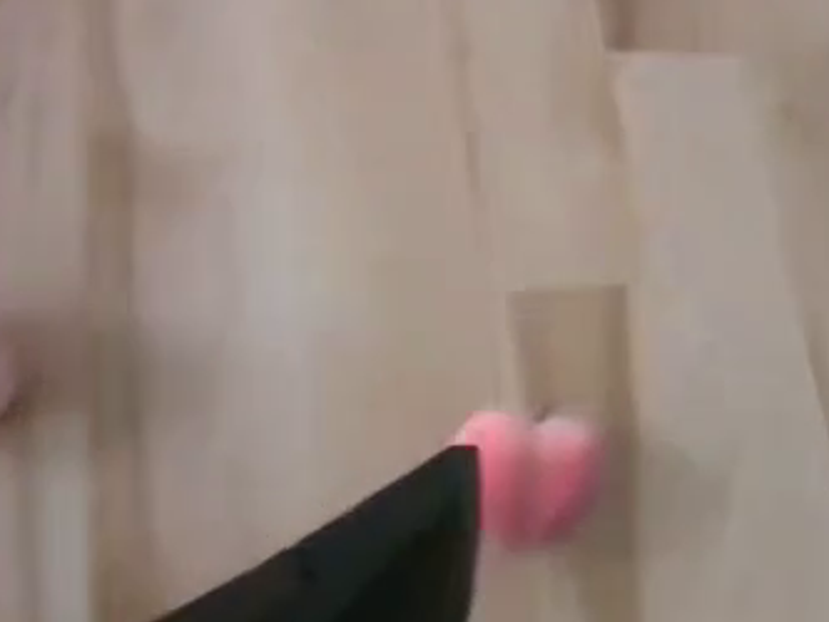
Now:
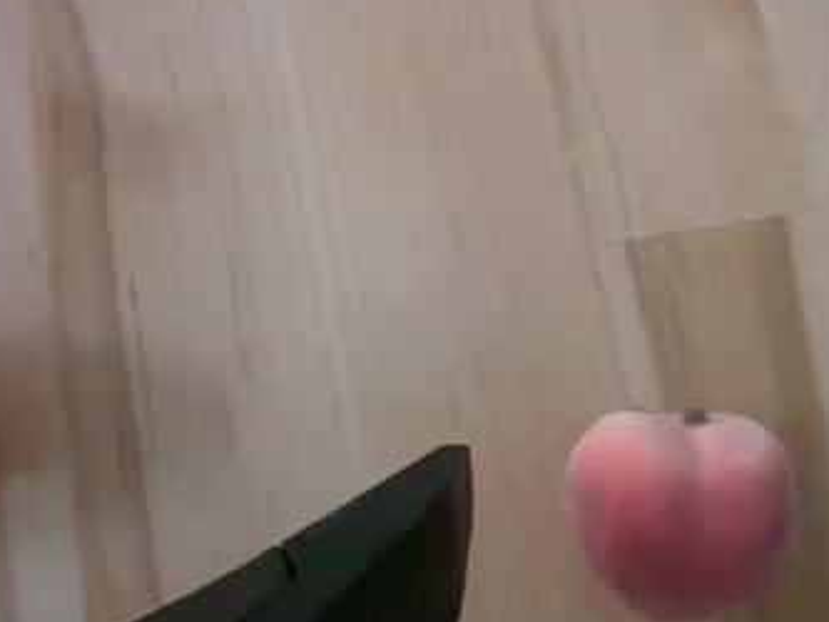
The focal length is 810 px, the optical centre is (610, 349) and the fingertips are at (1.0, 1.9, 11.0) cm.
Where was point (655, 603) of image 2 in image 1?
[507, 532]
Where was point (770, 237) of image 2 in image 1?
[613, 298]
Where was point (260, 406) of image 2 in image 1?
[234, 383]
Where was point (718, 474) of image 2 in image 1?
[562, 454]
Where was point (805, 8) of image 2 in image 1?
[655, 141]
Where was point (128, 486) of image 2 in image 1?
[130, 433]
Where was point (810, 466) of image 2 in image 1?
[625, 454]
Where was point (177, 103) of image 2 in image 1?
[191, 152]
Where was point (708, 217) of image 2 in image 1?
[570, 280]
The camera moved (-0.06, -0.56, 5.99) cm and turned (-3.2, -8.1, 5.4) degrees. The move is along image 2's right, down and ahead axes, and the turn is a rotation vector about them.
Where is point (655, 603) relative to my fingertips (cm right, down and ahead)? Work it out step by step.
Same point in image 1: (507, 532)
Lens distortion: small
Corrected for the turn = (507, 532) rotated by (3.2, 8.1, -5.4) degrees = (638, 487)
Disparity in y = 487 − 603 = -116 px
Pixels from centre = 487 − 349 = 138 px
Depth = (focal length × move down − pixels from centre × move ahead) / disparity = (810 × (-0.56) − 138 × 5.99) / (-116) = (-453.6 − 826.62) / (-116) = -1280.22 / (-116) = 11.0 cm
Right of the camera = (x − centre x) × depth / focal length = (655 − 610) × 11.0 / 810 = 0.6 cm
Down from the camera = (y − centre y) × depth / focal length = (603 − 349) × 11.0 / 810 = 3.4 cm
From the fingertips = (right, down, depth) − fingertips = (0.6, 3.4, 11.0) − (1.0, 1.9, 11.0) = (-0.4, 1.5, 0.0) cm
Is that point where the fingertips would close? maybe
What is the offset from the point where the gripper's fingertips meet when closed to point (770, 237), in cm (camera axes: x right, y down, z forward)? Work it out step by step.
Same point in image 1: (613, 298)
Lens distortion: small
Corrected for the turn = (613, 298) rotated by (3.2, 8.1, -5.4) degrees = (721, 246)
Disparity in x = 721 − 770 = -49 px
Pixels from centre = 721 − 610 = 111 px
Depth = (focal length × move right − pixels from centre × move ahead) / disparity = (810 × (-0.06) − 111 × 5.99) / (-49) = (-48.6 − 664.89) / (-49) = -713.49 / (-49) = 14.6 cm
Right of the camera = (x − centre x) × depth / focal length = (770 − 610) × 14.6 / 810 = 2.9 cm
Down from the camera = (y − centre y) × depth / focal length = (237 − 349) × 14.6 / 810 = -2.0 cm
From the fingertips = (right, down, depth) − fingertips = (2.9, -2.0, 14.6) − (1.0, 1.9, 11.0) = (1.9, -3.9, 3.6) cm
Is that point where the fingertips would close? no
